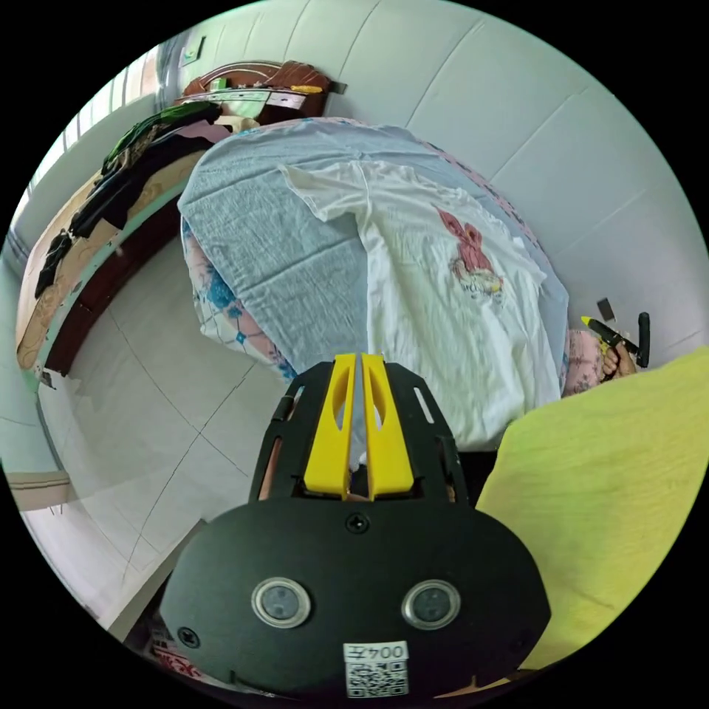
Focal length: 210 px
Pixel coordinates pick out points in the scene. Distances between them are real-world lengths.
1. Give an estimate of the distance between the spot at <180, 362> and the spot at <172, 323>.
Close to 31.2 cm.
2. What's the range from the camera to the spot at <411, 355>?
35.8 cm.
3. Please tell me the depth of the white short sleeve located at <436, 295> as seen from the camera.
41.8 cm or so.
